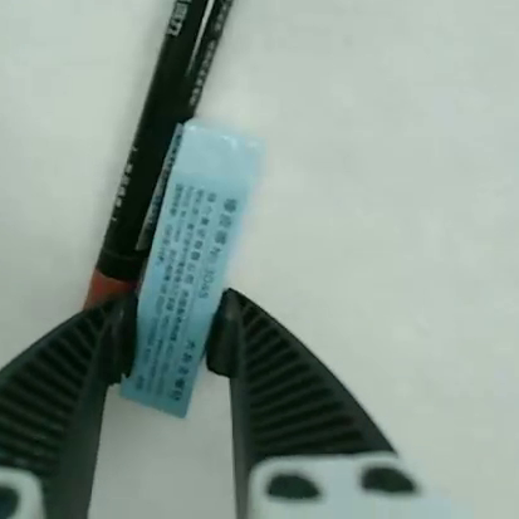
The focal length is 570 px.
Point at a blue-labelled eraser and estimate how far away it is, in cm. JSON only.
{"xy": [190, 256], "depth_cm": 12.4}
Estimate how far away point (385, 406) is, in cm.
14.1
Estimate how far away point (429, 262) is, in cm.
13.2
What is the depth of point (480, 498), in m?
0.145
